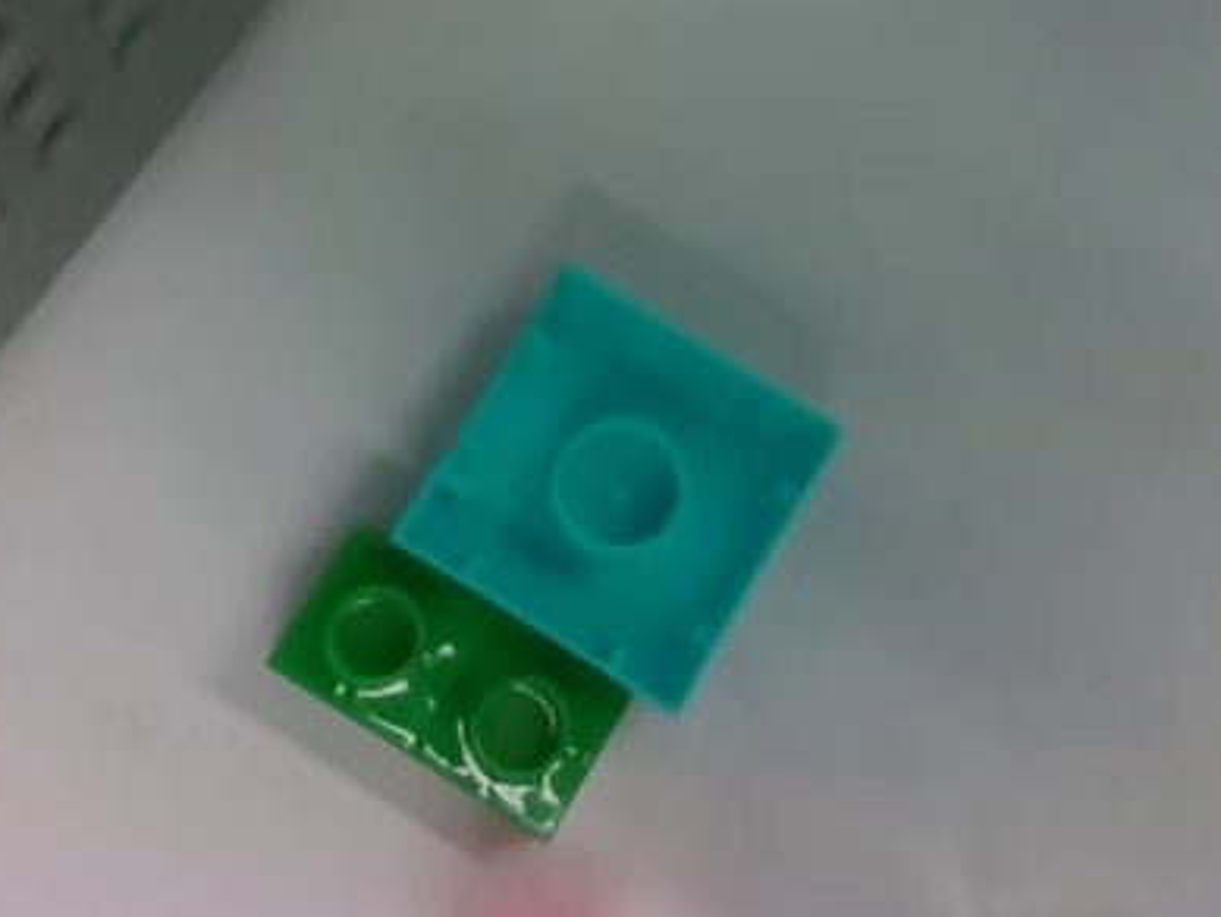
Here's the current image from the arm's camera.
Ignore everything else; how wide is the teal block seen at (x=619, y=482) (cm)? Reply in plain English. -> I'd say 3.1 cm.
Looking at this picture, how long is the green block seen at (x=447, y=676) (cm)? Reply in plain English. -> Around 3.0 cm long.
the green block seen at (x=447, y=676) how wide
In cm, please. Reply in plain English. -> 1.5 cm or so.
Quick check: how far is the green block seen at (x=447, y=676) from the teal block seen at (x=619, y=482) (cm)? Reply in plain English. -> Straight line: 2.4 cm.
